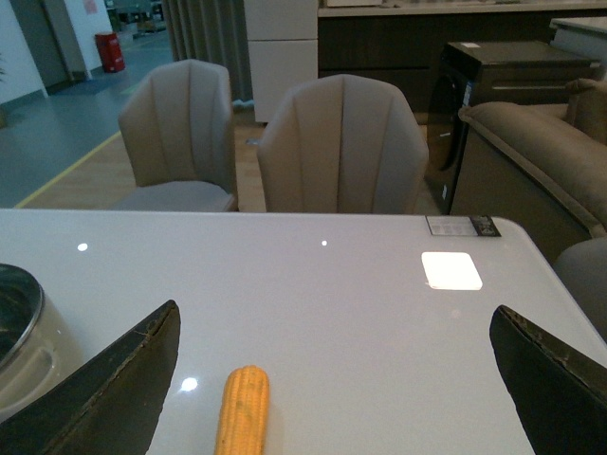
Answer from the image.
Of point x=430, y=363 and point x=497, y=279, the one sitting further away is point x=497, y=279.
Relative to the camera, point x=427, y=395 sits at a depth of 0.466 meters.
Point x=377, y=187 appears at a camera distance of 1.039 meters.
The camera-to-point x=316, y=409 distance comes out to 0.446 meters.
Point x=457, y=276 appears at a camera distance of 0.664 meters.
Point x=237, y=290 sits 0.639 meters from the camera.
